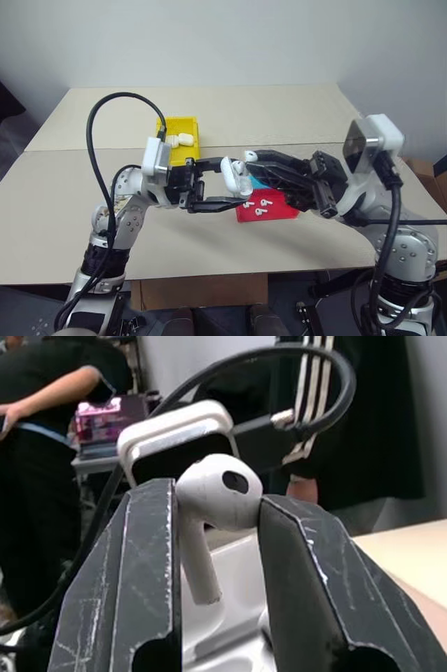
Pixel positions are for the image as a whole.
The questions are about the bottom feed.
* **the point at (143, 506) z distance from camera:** 8.2 cm
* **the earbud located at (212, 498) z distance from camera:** 10.3 cm
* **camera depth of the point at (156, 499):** 8.5 cm
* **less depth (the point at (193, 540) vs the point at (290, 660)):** The point at (290, 660)
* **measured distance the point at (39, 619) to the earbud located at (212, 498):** 24.3 cm
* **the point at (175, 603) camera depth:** 6.4 cm
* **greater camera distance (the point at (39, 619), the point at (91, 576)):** The point at (39, 619)
